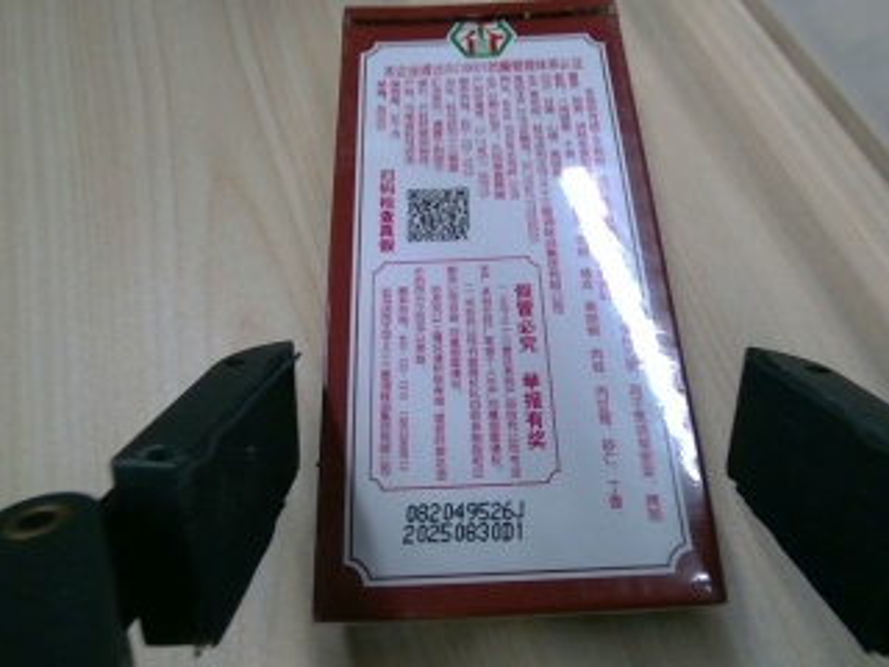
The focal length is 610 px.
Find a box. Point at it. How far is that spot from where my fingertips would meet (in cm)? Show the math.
Where the fingertips would meet: pixel (502, 368), depth ≈ 11.2 cm
Box: pixel (515, 498), depth ≈ 8.8 cm
Ahead = object depth - fingertip depth = 8.8 - 11.2 = -2.4 cm
Right of the fingertips ≈ 0.0 cm
Down from the fingertips ≈ 1.8 cm
Distance = √(ahead² + right² + down²) = √((-2.4)² + 0.0² + 1.8²) = 3.0 cm
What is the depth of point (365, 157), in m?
0.112
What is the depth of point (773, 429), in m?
0.081
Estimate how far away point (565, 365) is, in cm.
9.6
